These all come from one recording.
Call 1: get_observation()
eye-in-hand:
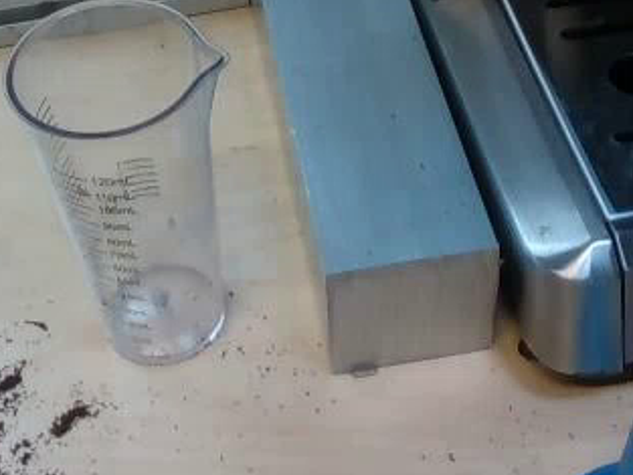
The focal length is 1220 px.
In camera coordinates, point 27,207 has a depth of 43.4 centimeters.
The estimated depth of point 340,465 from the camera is 36.2 centimeters.
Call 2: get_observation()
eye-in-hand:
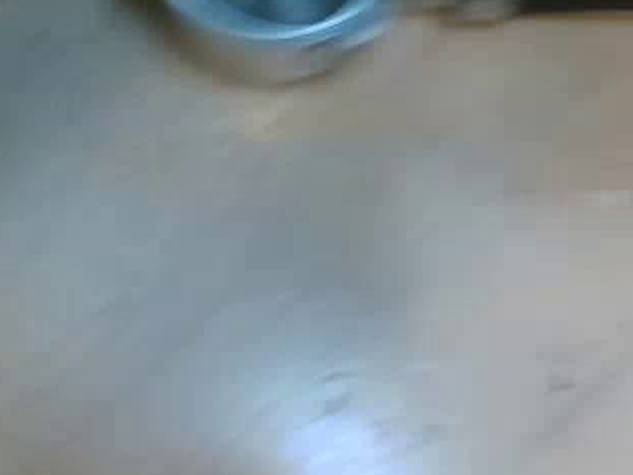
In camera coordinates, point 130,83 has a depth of 31.3 centimeters.
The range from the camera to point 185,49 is 31.8 centimeters.
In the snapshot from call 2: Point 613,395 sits 31.3 centimeters from the camera.
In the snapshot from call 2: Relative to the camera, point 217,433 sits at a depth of 29.6 centimeters.
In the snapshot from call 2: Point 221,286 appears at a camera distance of 30.5 centimeters.
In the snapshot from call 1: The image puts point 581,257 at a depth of 33.8 centimeters.
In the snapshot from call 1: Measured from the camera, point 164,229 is 33.7 centimeters away.
